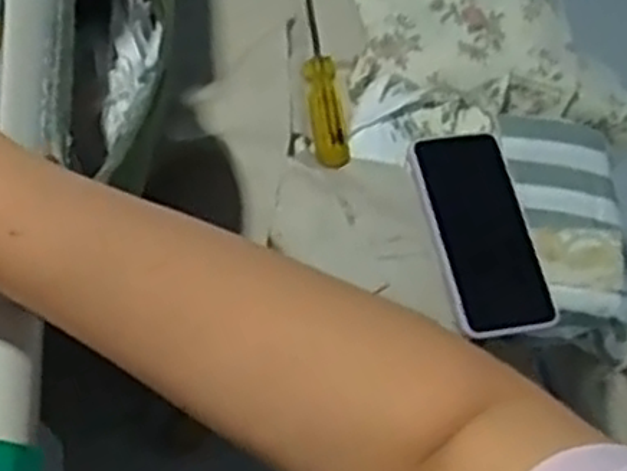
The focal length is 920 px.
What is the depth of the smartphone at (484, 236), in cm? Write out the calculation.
Opposite edges: (453, 136), (514, 335)
Actual size parallel to the image plane ≈ 15.6 cm
Size in pixels = sqrt((514 - 453)^2 + (335 - 136)^2) = 208 px
Depth = focal length * actual size / size in pixels = 920 * 15.6 / 208 = 69.0 cm
